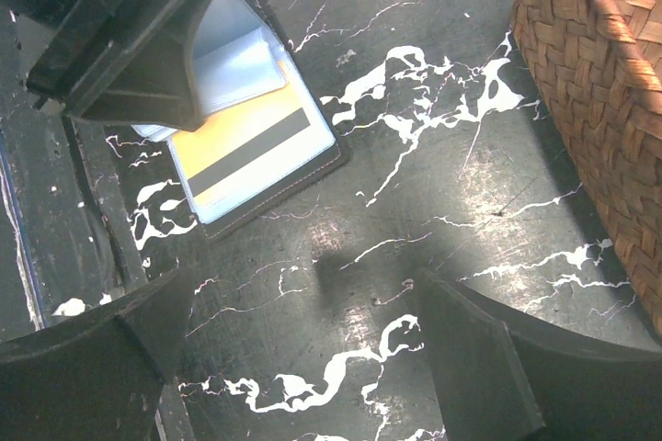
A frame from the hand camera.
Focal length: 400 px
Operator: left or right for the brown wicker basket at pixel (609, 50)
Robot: Hmm, right.
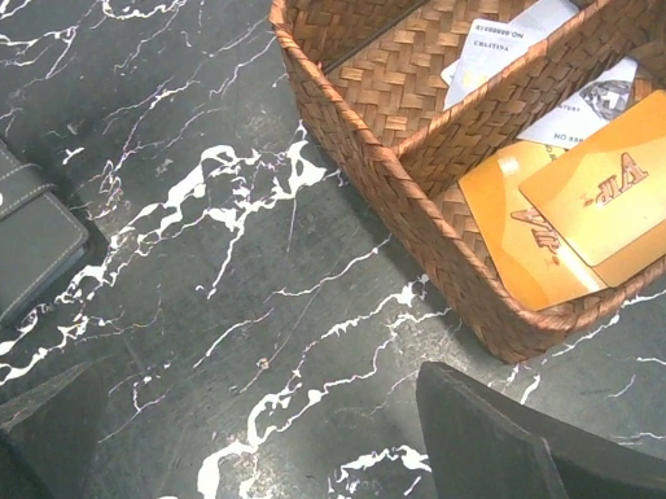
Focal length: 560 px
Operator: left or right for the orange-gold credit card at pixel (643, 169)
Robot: Hmm, right.
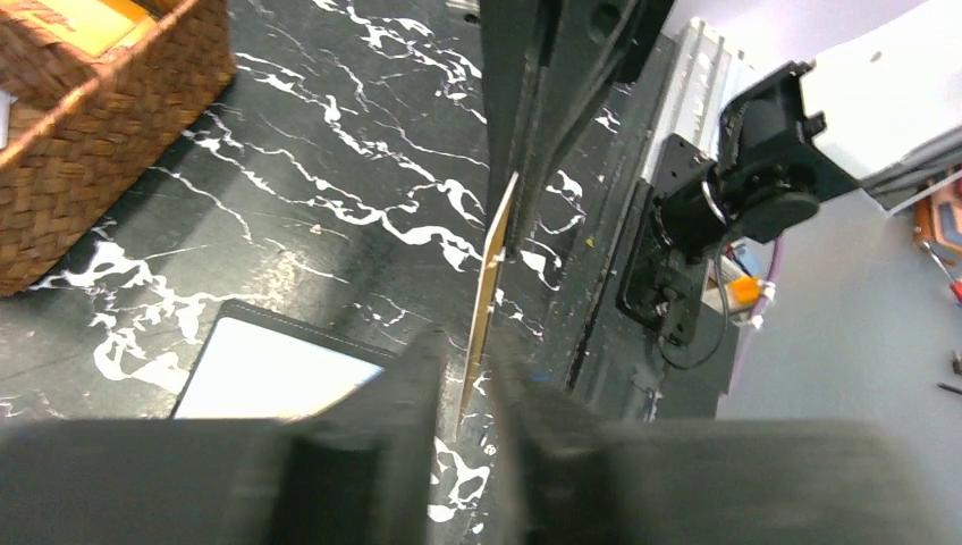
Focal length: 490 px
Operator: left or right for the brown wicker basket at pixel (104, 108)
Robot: Hmm, left.
